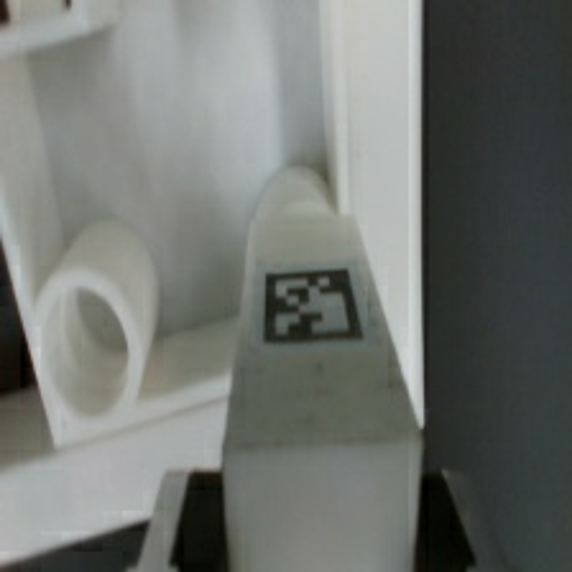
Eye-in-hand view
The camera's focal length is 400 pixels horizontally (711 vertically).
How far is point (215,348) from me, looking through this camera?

~14.4 cm

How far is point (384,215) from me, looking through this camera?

~12.3 cm

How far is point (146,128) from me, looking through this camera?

~13.9 cm

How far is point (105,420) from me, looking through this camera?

~13.2 cm

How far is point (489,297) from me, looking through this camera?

~16.5 cm

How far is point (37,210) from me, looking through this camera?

~13.2 cm

